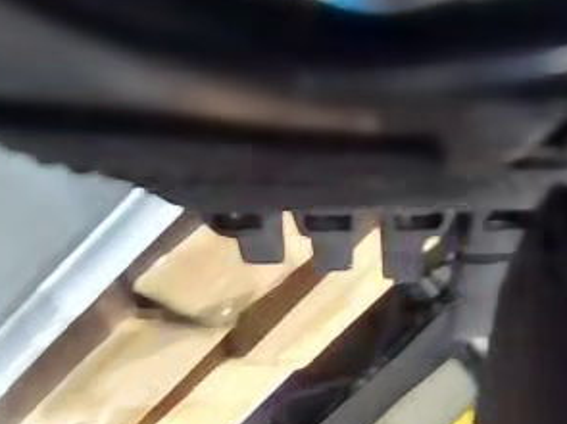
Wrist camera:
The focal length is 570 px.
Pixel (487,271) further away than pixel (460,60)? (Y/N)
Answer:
Y.
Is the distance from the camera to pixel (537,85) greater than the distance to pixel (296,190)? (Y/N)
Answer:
N.
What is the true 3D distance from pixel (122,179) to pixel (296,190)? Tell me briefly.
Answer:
Looks like 0.021 m.
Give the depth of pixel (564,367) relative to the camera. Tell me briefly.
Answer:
I'd say 0.045 m.
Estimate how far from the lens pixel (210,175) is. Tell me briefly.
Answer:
That's 0.068 m.
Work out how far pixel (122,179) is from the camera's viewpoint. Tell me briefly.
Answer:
Approximately 0.072 m.
